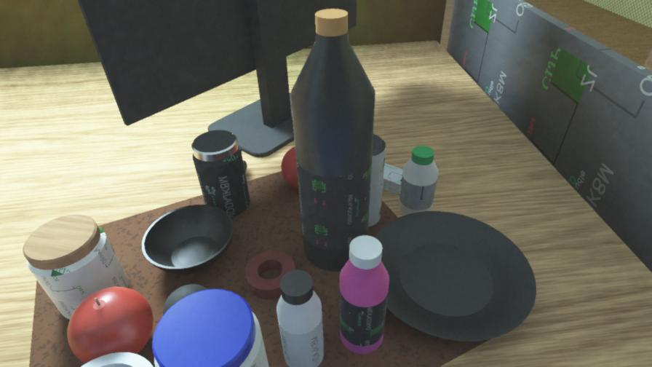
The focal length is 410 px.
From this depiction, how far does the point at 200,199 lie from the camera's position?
0.657 m

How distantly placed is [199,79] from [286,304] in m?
0.436

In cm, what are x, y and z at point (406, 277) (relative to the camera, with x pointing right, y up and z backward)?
(10.2, -11.9, -52.1)

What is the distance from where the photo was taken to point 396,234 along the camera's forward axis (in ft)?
1.847

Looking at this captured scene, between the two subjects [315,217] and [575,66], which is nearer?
[315,217]

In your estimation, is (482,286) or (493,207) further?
(493,207)

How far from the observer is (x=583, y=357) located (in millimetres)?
437

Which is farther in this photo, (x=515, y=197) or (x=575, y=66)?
(x=575, y=66)

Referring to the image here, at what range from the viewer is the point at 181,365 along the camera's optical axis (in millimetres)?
298

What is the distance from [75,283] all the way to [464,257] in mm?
466

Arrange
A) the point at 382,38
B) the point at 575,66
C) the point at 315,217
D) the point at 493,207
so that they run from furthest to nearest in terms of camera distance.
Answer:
the point at 382,38 > the point at 575,66 > the point at 493,207 > the point at 315,217

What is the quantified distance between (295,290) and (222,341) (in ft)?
0.259

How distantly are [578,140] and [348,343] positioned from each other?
1.765ft

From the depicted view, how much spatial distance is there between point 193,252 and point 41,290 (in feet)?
0.624

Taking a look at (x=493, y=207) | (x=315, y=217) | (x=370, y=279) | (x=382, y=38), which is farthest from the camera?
(x=382, y=38)

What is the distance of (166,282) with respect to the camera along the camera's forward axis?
52.9 centimetres

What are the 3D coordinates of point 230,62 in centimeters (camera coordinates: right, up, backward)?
(-16.3, 20.7, -70.0)

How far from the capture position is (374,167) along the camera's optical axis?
527 mm

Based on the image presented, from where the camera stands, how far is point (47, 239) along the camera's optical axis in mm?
446

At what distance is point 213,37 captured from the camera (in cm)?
65.6

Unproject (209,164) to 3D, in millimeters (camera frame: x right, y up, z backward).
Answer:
(-157, 25, -555)

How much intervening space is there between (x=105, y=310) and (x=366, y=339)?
0.266 meters

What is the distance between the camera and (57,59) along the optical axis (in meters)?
1.113
